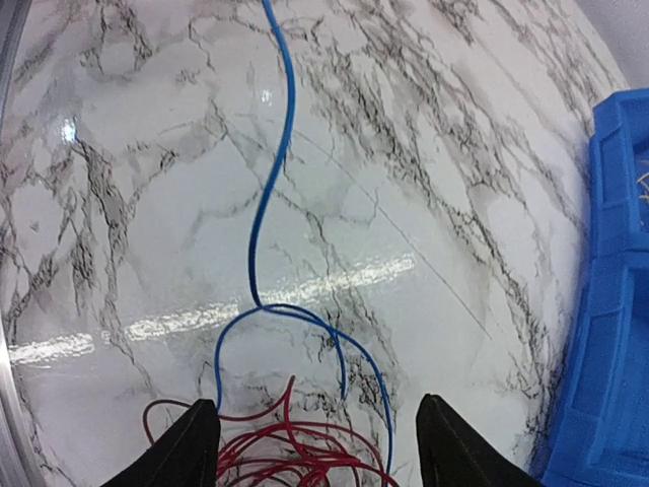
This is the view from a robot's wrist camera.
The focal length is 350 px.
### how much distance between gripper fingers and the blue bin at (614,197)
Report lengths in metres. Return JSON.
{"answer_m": 0.261}

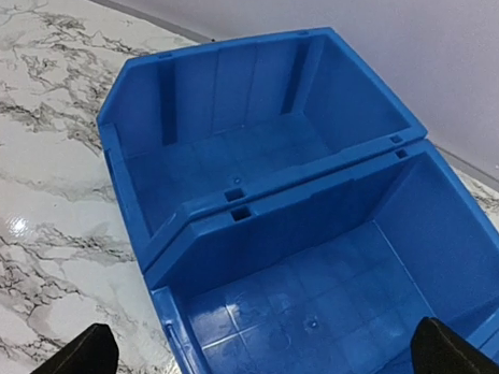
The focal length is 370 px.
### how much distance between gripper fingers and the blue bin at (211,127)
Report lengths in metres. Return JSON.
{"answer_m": 0.300}

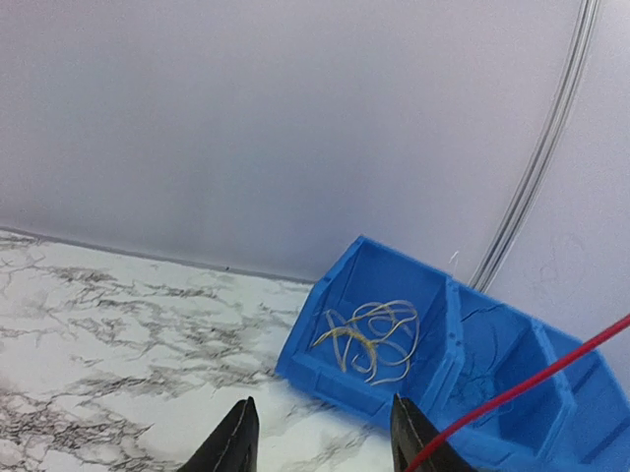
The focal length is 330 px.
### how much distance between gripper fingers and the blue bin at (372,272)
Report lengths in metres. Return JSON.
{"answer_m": 0.403}

